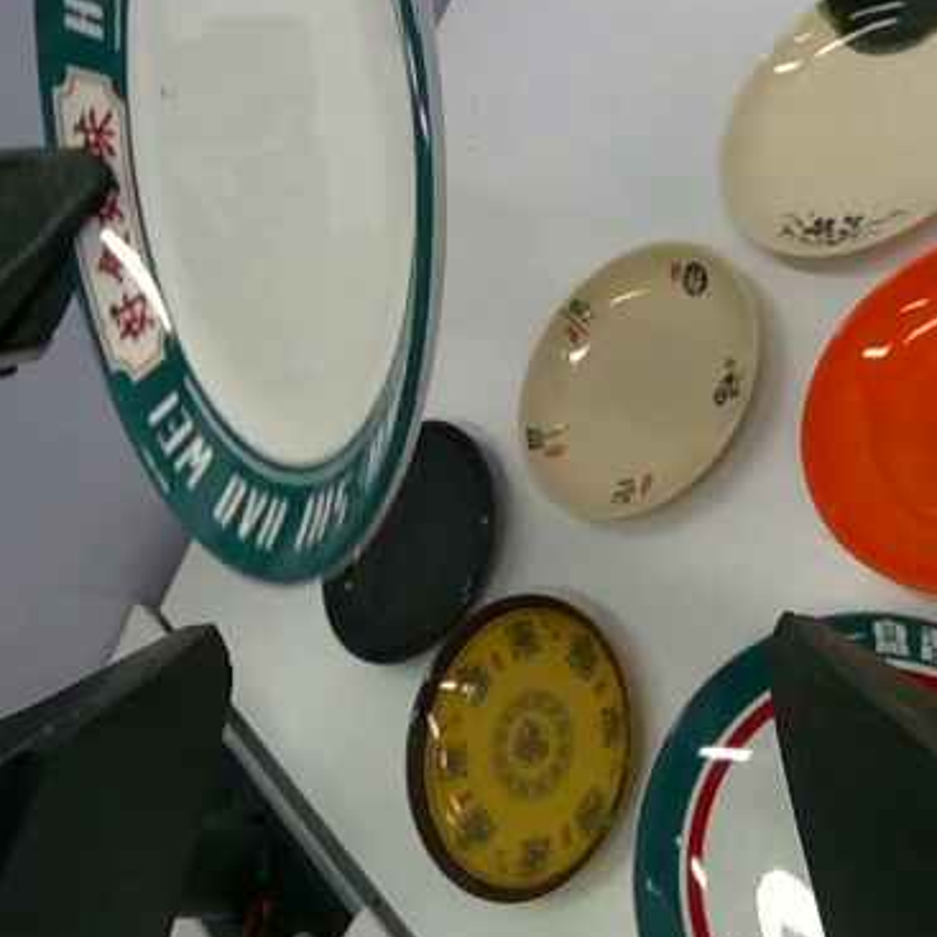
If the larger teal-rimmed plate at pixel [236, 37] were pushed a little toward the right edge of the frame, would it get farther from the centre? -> No
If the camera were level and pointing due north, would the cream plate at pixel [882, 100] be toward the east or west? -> East
